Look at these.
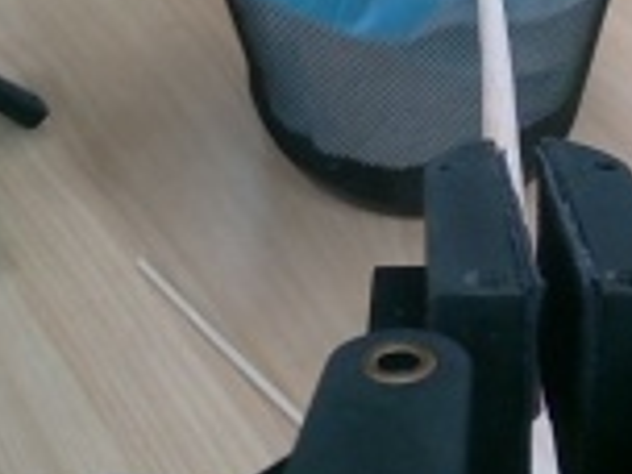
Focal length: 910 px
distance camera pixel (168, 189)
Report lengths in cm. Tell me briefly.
52.2 cm.
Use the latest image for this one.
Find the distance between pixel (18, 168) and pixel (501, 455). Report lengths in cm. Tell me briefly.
Close to 50.2 cm.
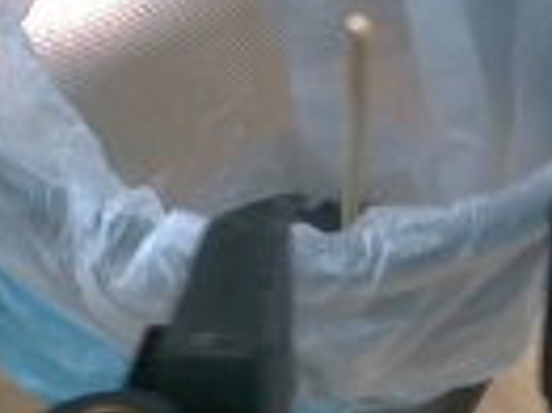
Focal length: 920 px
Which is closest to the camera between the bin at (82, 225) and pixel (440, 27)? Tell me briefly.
The bin at (82, 225).
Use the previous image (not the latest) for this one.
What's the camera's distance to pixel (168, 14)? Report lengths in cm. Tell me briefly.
Around 59.4 cm.
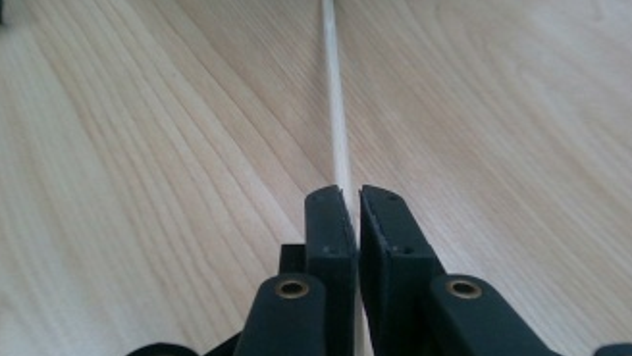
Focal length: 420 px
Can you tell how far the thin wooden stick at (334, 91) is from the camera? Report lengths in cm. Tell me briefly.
Estimated at 19.0 cm.
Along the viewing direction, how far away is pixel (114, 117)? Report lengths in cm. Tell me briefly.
Looks like 19.8 cm.
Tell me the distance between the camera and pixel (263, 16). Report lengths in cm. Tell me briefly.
Around 22.3 cm.
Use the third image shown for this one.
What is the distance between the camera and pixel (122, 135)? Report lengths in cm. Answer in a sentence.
That's 19.2 cm.
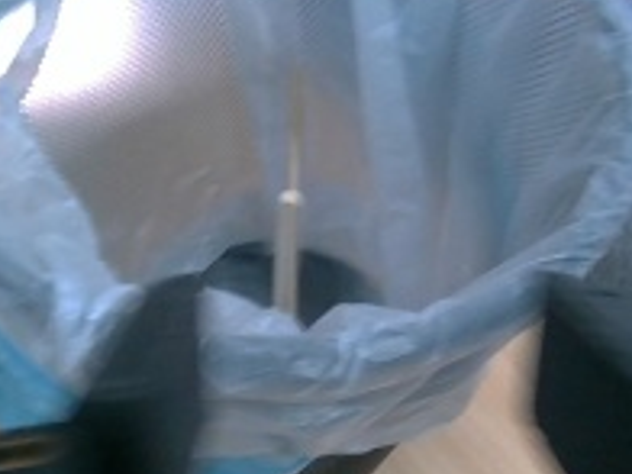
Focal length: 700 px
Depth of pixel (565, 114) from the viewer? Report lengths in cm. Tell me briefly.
Close to 24.1 cm.
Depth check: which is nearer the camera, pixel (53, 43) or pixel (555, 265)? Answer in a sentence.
Pixel (555, 265) is closer to the camera.
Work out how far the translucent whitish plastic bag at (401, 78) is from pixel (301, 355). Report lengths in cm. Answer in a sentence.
I get 18.4 cm.
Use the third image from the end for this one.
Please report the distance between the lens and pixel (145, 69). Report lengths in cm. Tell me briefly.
36.1 cm or so.
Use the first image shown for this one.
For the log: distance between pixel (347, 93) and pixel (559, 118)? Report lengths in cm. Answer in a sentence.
That's roughly 12.5 cm.
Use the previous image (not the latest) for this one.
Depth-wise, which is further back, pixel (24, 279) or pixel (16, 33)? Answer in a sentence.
Pixel (16, 33) lies farther out.
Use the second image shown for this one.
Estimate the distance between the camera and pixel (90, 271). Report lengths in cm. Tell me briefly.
Roughly 19.9 cm from the viewpoint.
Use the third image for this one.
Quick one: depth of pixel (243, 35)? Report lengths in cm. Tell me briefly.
21.7 cm.
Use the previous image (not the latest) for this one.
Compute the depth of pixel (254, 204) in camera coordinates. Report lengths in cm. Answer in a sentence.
Its depth is about 16.8 cm.
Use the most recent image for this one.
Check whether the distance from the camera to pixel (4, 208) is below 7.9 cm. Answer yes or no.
No.
